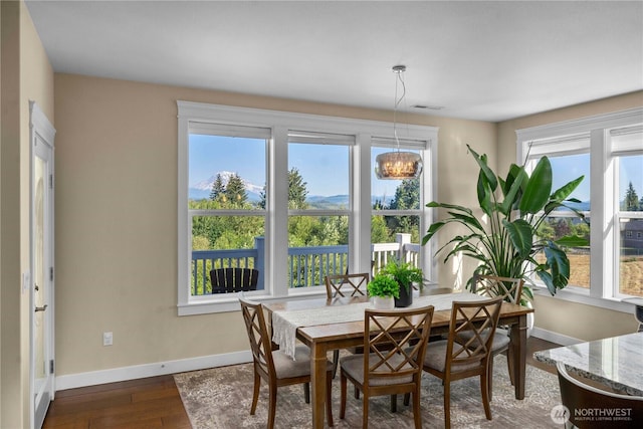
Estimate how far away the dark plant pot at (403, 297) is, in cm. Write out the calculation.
Edge pixels: (403, 285), (403, 307)
Physical size ≈ 17.0 cm
Size in pixels = 307 - 285 = 22 px
Focal length ≈ 430 px
Depth = focal length × physical size / size in pixels = 430 × 17.0 / 22 = 332.3 cm
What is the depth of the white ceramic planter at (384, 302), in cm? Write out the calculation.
Edge pixels: (371, 302), (394, 302)
Physical size ≈ 16.6 cm
Size in pixels = 394 - 371 = 23 px
Depth = focal length × physical size / size in pixels = 430 × 16.6 / 23 = 310.3 cm
